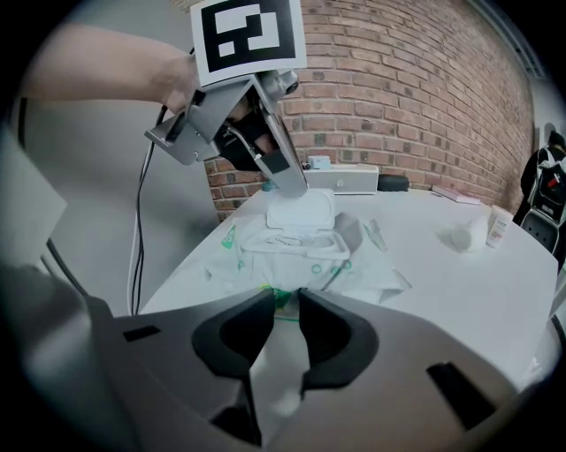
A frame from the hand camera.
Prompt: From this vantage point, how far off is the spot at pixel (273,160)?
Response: approx. 10.8cm

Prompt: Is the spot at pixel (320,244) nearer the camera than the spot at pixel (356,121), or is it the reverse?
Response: the spot at pixel (320,244)

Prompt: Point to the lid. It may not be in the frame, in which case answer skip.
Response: (300,209)

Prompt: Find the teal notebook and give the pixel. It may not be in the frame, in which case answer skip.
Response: skip

